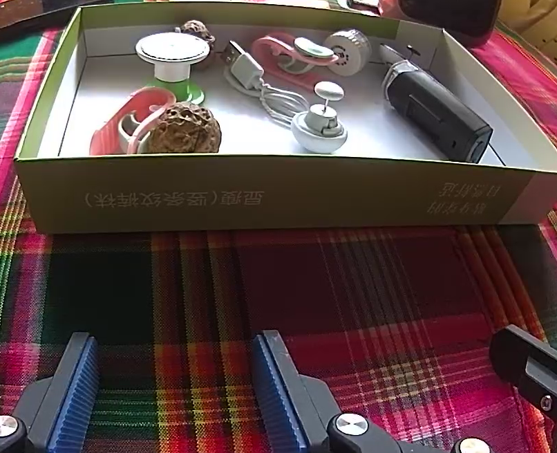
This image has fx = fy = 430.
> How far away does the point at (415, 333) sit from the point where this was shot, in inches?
Depth: 5.7 in.
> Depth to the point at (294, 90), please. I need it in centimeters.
It's 22.8 cm away.
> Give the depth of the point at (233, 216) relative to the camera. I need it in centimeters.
Close to 14.8 cm.
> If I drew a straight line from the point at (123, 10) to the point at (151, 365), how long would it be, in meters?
roughly 0.195 m
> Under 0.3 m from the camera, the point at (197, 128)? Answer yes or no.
Yes.
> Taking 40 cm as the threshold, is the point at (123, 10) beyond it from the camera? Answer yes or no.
No.
